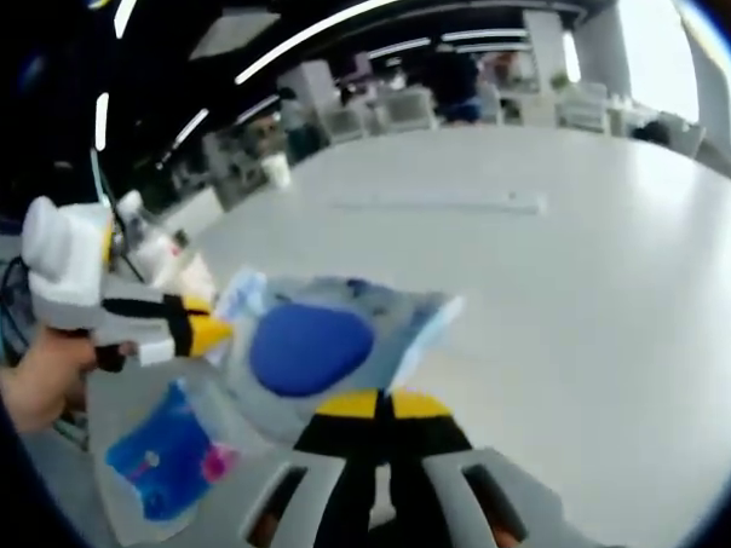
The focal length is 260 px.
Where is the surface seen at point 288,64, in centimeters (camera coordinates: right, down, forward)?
(-137.2, -356.9, 316.2)

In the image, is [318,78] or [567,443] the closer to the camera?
[567,443]

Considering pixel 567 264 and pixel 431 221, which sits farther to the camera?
pixel 431 221

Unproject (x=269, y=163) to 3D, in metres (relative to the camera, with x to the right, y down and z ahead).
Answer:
(-0.260, -0.293, 0.609)

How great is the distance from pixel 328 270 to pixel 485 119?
2697mm

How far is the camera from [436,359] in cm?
15.1

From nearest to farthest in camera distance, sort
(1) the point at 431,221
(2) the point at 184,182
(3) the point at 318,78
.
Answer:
(1) the point at 431,221 < (3) the point at 318,78 < (2) the point at 184,182

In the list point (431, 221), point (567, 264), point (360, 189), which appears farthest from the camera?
point (360, 189)

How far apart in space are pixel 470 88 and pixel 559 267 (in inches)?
94.07

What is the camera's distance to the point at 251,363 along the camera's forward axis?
176 millimetres

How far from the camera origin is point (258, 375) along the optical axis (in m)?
0.162

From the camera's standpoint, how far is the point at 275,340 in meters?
0.181

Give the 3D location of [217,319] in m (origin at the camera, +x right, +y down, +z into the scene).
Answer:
(-0.131, 0.040, 0.198)

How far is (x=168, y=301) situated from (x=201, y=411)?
0.097 metres

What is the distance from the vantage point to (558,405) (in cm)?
9.7

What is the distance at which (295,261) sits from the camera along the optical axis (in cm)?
29.9

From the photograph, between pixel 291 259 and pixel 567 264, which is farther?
pixel 291 259

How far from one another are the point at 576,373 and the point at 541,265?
0.102m

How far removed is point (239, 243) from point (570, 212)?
0.502m

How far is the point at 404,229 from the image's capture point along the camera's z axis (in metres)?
0.283

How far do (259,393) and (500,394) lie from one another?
0.152 metres

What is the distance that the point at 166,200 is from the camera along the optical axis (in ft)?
11.755

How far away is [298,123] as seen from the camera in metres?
2.892
